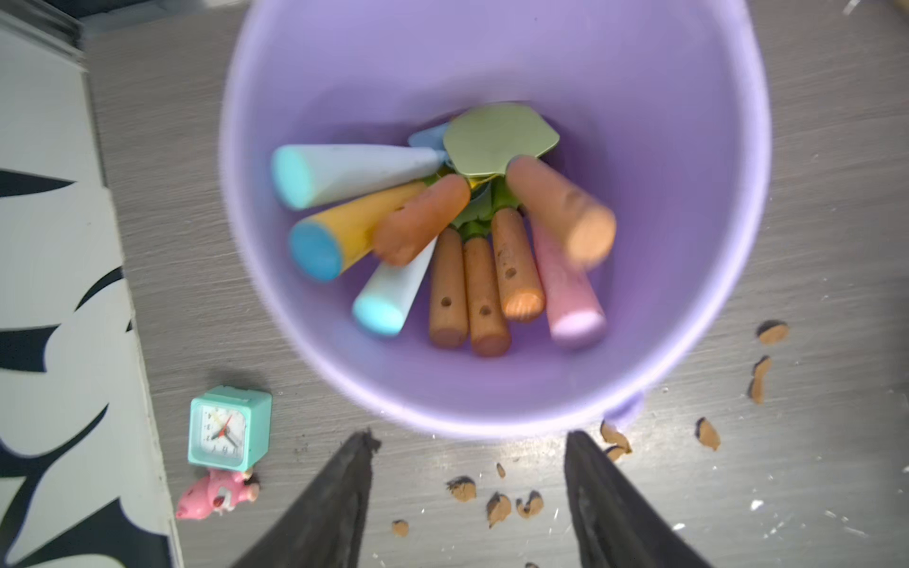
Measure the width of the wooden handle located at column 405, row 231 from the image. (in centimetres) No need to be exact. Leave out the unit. 2
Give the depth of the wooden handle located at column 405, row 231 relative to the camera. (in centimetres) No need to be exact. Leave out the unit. 14
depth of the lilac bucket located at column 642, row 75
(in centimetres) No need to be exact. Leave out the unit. 15
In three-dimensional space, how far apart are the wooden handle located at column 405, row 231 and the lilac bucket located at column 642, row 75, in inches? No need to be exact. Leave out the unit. 5
